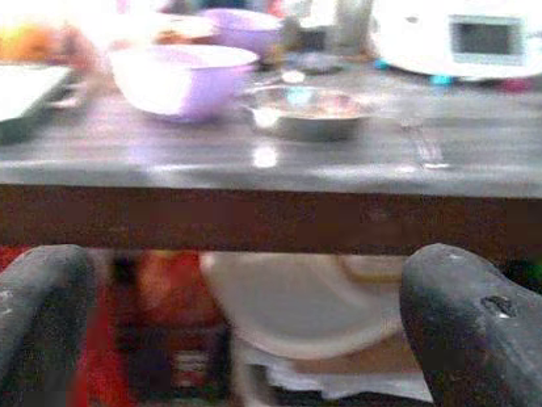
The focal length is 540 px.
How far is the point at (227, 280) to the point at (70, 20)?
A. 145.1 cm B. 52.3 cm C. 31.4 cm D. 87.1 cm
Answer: B
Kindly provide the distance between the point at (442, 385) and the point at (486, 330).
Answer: 1.6 cm
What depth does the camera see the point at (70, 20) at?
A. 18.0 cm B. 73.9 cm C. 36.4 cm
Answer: B
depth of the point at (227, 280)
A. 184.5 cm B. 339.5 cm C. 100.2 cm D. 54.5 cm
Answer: C
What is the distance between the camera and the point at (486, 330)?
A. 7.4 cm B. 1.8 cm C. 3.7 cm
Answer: A
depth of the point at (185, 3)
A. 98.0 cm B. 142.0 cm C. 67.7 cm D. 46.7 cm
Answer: A
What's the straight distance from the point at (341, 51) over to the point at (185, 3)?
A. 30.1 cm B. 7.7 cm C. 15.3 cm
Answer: A
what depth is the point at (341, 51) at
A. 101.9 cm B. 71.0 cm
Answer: A
